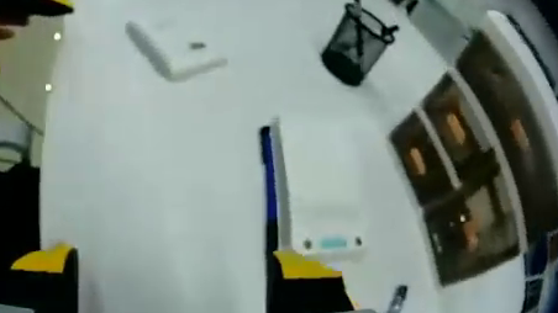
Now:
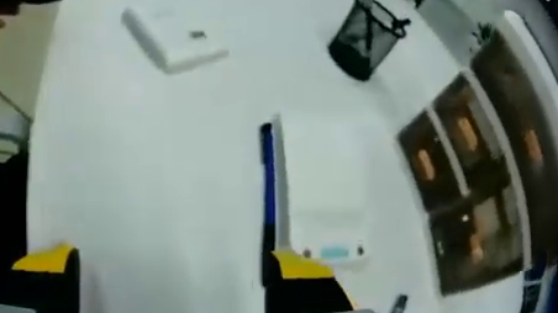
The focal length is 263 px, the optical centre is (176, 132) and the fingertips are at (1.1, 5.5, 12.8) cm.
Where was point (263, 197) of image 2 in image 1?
[264, 195]
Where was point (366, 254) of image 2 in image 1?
[363, 245]
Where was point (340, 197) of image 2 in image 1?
[335, 193]
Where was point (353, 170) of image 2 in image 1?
[347, 168]
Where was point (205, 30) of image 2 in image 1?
[205, 41]
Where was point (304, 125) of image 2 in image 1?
[301, 127]
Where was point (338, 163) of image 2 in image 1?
[333, 161]
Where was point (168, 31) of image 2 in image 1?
[171, 42]
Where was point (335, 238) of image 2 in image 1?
[333, 229]
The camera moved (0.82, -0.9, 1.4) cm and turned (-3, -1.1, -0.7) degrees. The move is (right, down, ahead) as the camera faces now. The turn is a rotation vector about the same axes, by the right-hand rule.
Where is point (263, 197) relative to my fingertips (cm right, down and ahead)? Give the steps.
Match in image 1: (264, 195)
Lens distortion: small
Corrected for the turn = (264, 195) rotated by (3, 1.1, 0.7) degrees = (268, 182)
Parallax in y = 182 - 197 = -15 px
Pixels from centre = 182 - 132 = 50 px
Depth = (focal length × move down - pixels from centre × move ahead) / parallax = (263 × (-0.9) - 50 × 1.4) / (-15) = (-236.7 - 70) / (-15) = -306.7 / (-15) = 20.4 cm
Right of the camera ≈ 7.2 cm
Down from the camera ≈ 5.5 cm
From the fingertips = (right, down, depth) - fingertips = (7.2, 5.5, 20.4) - (1.1, 5.5, 12.8) = (6.1, 0.0, 7.6) cm
Would the fingertips close on that exact spot? no
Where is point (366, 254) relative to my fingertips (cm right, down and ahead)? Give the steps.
Match in image 1: (363, 245)
Lens distortion: too large to triangulate
Depth ≈ 16.0 cm
Right of the camera ≈ 16.0 cm
Down from the camera ≈ 10.3 cm
From the fingertips = (right, down, depth) - fingertips = (16.0, 10.3, 16.0) - (1.1, 5.5, 12.8) = (14.9, 4.8, 3.2) cm
Would the fingertips close on that exact spot? no
